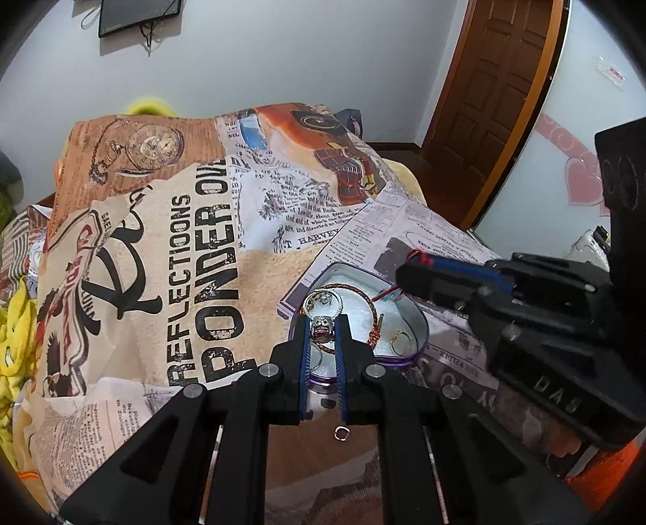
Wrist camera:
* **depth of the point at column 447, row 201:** 1561 mm
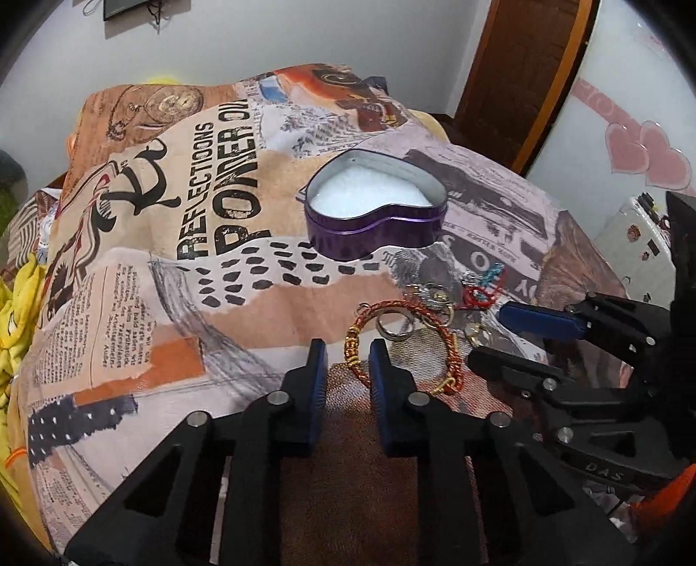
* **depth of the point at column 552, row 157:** 825 mm
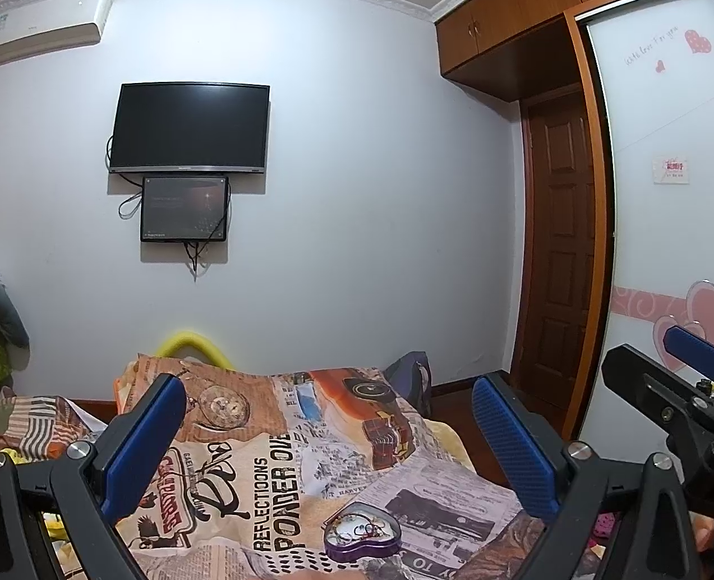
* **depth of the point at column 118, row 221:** 1262 mm
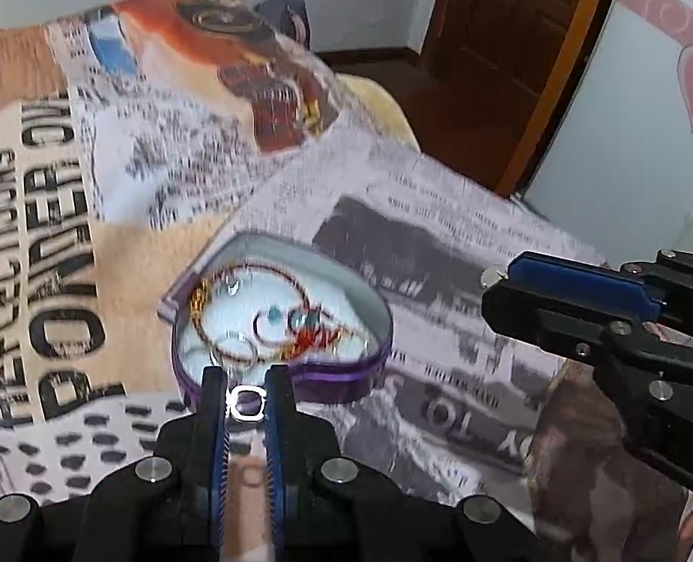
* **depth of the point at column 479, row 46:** 1823 mm
